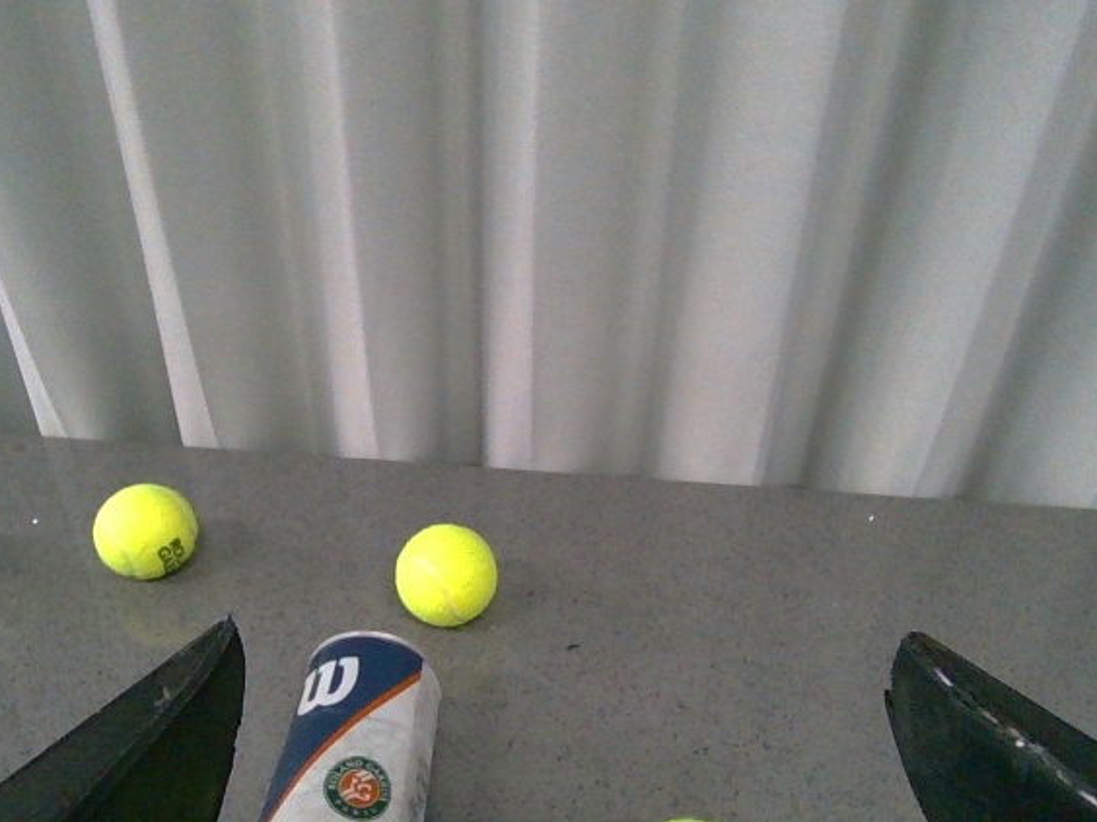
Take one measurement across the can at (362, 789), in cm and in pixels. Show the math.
Physical size ≈ 7.1 cm
Edge pixels: (273, 778), (425, 798)
Size in pixels = √((425 - 273)² + (798 - 778)²) = 153 px
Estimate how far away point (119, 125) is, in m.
0.586
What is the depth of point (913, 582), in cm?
58.6
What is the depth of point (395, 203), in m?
0.619
